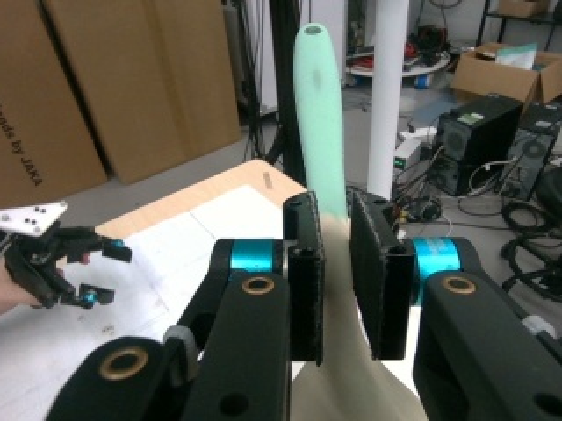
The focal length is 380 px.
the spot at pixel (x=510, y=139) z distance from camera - 1.66 m
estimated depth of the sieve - No sieve in this image
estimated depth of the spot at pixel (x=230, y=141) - 2.33 m
